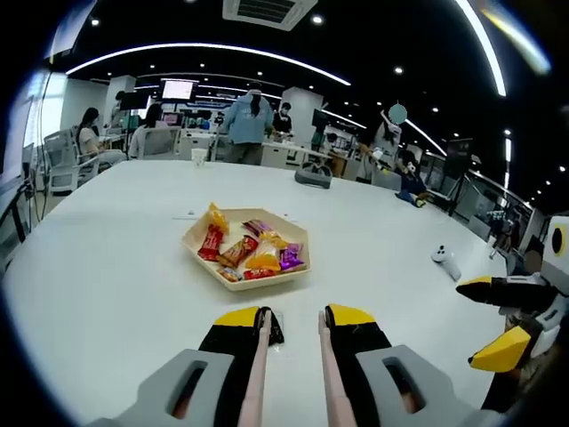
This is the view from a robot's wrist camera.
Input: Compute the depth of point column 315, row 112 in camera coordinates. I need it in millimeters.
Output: That's 3315mm.
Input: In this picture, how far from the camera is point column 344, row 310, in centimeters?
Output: It's roughly 9.1cm from the lens.
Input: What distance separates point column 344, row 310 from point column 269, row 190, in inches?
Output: My estimate is 22.4in.
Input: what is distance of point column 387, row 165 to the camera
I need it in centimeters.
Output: It's 136.5cm away.
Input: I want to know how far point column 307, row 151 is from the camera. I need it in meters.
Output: 3.150m.
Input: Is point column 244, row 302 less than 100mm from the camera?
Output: no
